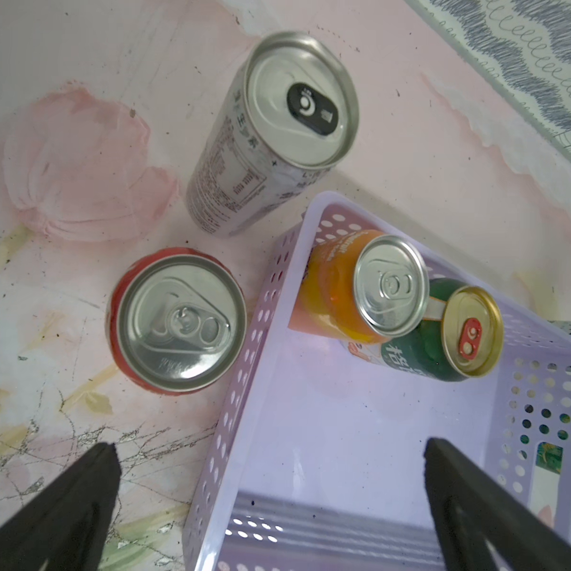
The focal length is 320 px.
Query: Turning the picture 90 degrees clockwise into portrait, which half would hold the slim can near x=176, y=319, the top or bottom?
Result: top
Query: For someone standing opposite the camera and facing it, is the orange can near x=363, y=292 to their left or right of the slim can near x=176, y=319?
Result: left
